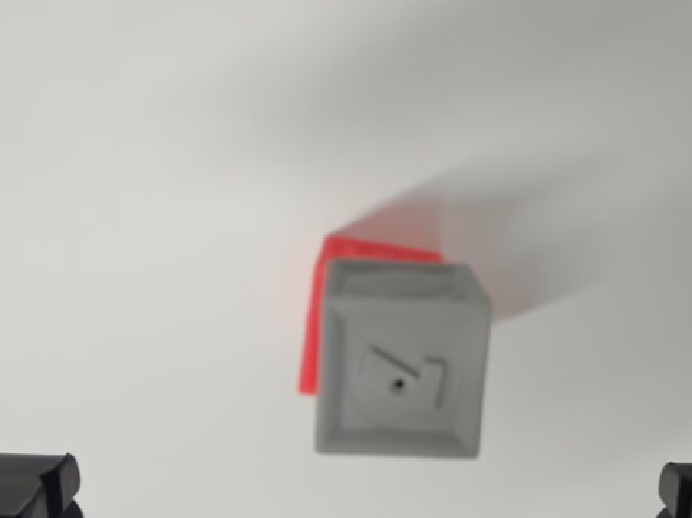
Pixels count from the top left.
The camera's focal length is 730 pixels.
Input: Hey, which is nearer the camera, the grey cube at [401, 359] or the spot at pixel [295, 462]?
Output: Going with the grey cube at [401, 359].
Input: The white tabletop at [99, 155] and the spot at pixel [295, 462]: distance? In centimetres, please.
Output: ~17.0 centimetres
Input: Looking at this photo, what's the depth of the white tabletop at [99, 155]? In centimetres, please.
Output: I'd estimate 32.3 centimetres.
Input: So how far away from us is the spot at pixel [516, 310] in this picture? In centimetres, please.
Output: 33.1 centimetres.
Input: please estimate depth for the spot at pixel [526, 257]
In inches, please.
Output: I'd say 12.8 inches.
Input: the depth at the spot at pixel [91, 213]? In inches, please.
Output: Roughly 13.0 inches from the viewpoint.
